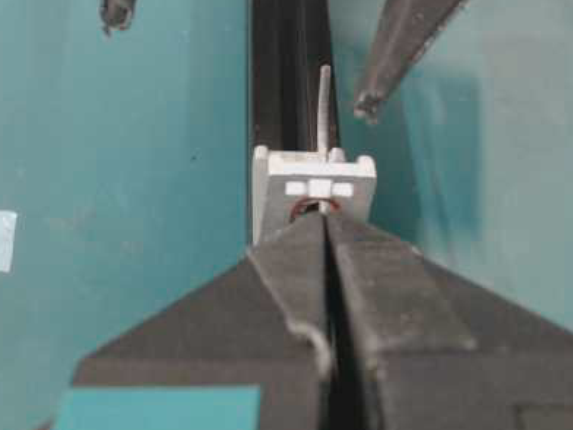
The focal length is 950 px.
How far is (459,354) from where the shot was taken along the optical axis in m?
0.084

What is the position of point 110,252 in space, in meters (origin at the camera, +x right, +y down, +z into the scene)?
(-0.042, 0.009, 0.227)

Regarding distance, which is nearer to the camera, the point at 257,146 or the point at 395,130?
the point at 257,146

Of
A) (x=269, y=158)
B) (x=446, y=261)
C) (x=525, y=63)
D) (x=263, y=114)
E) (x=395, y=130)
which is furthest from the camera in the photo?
(x=525, y=63)

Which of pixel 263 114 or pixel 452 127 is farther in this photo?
pixel 452 127

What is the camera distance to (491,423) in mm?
76

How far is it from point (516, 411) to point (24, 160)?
188 mm

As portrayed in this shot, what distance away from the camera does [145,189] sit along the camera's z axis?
240 mm

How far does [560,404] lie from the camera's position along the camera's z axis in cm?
7.7

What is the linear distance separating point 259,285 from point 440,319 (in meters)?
0.023

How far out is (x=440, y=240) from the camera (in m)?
0.240

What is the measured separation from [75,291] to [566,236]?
124 millimetres

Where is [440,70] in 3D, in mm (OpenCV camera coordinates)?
(46, -43, 280)

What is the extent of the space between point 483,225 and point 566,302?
0.094 ft

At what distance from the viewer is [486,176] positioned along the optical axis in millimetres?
255

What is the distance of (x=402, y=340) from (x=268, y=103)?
0.425 feet

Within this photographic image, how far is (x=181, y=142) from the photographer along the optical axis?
251 millimetres

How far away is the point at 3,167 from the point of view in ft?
0.785

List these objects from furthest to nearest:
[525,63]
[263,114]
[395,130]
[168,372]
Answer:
1. [525,63]
2. [395,130]
3. [263,114]
4. [168,372]

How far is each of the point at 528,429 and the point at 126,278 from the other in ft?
0.519

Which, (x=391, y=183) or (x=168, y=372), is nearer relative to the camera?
(x=168, y=372)

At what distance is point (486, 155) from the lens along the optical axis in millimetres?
260

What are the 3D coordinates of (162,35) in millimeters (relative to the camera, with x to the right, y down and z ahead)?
(-36, -52, 276)
